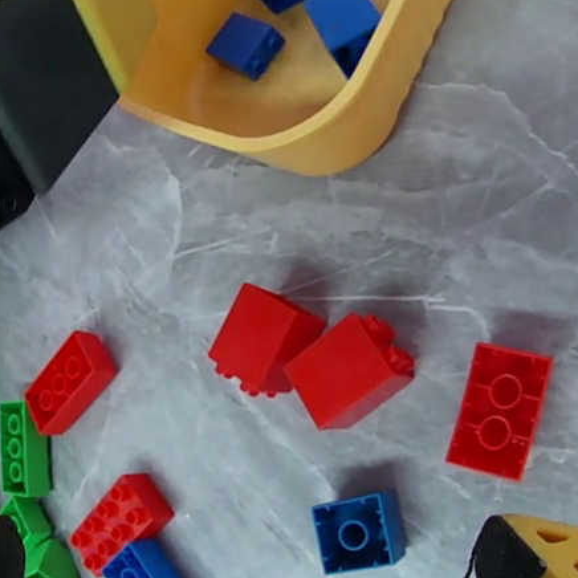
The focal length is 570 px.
Prompt: Which way, left or right, should the flat red brick at pixel (499, 410) be pushed, as seen from the camera, to bring it to the middle of the picture?
Response: left

Prompt: Which side of the single blue brick at pixel (359, 534) needs a block so the flat red brick at pixel (499, 410) can't slide sideways into it, right or left, from the camera's view?
Response: right

